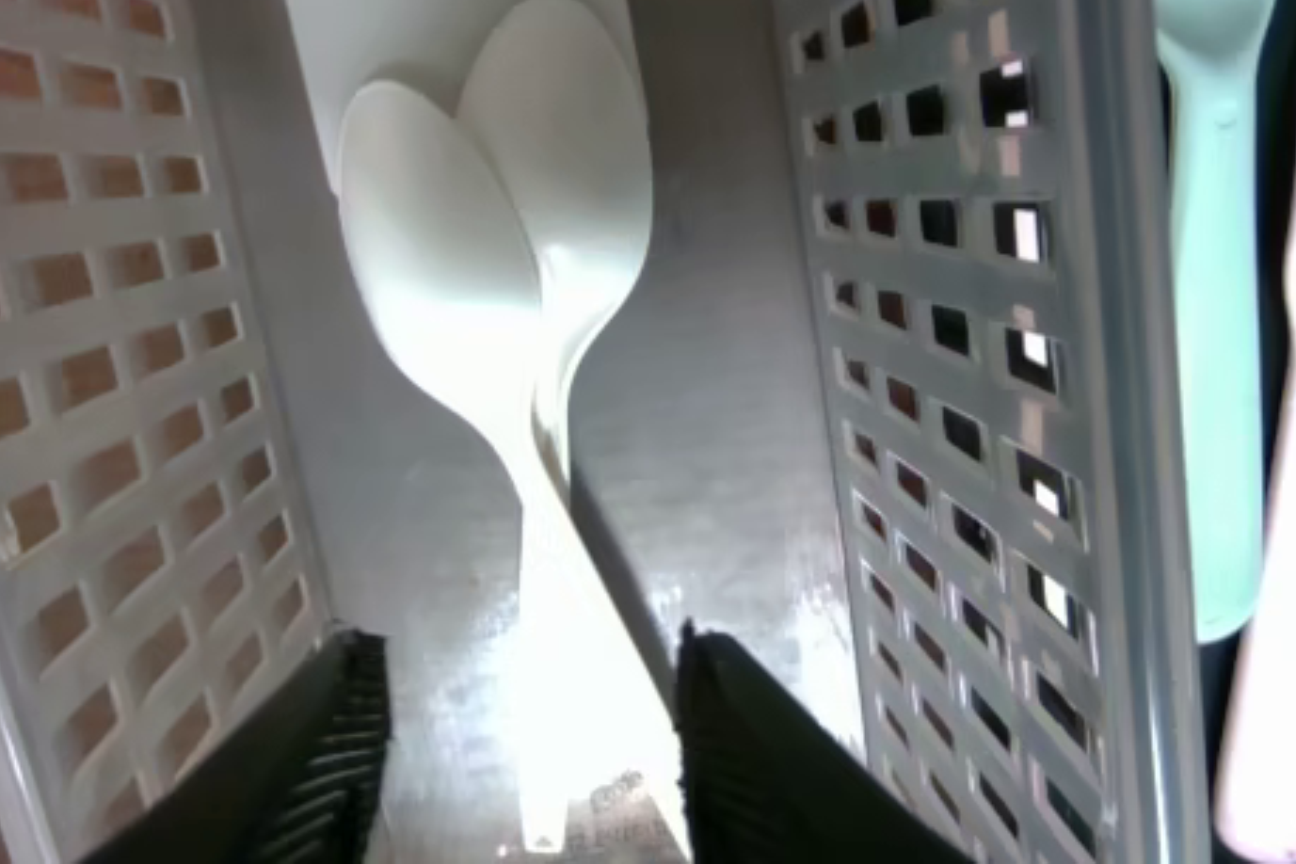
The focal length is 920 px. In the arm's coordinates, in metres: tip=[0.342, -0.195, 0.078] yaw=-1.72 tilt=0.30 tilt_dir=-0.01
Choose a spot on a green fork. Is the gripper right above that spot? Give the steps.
Green fork: pixel (1221, 7)
Where the gripper would land: (534, 465)
Gap right in the picture ≈ 0.109 m
Gap up in the picture ≈ 0.080 m
Picture right, in the arm's axes = (cos(yaw), sin(yaw)) = (cos(-1.72), sin(-1.72)) = (-0.149, -0.989)
Picture up, in the arm's axes = (-sin(yaw), cos(yaw)) = (0.989, -0.149)
Move = gap right × picture right + gap up × picture up = 0.109 × (-0.149, -0.989) + 0.080 × (0.989, -0.149) = (0.063, -0.120) m
New position = tip + move = (0.342, -0.195) + (0.063, -0.120) = (0.405, -0.315) m
Length of the move = √(0.063² + (-0.120)²) = 0.136 m
Lined up (within 0.02 m)? 0.136 ≥ 0.02, so no
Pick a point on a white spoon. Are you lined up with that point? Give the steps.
White spoon: pixel (436, 241)
Where the gripper would land: (534, 465)
Gap right in the picture ≈ -0.017 m
Gap up in the picture ≈ 0.042 m
Picture right, in the arm's axes = (cos(yaw), sin(yaw)) = (cos(-1.72), sin(-1.72)) = (-0.149, -0.989)
Picture up, in the arm's axes = (-sin(yaw), cos(yaw)) = (0.989, -0.149)
Move = gap right × picture right + gap up × picture up = -0.017 × (-0.149, -0.989) + 0.042 × (0.989, -0.149) = (0.044, 0.011) m
New position = tip + move = (0.342, -0.195) + (0.044, 0.011) = (0.386, -0.184) m
Length of the move = √(0.044² + 0.011²) = 0.045 m
Lined up (within 0.02 m)? 0.045 ≥ 0.02, so no
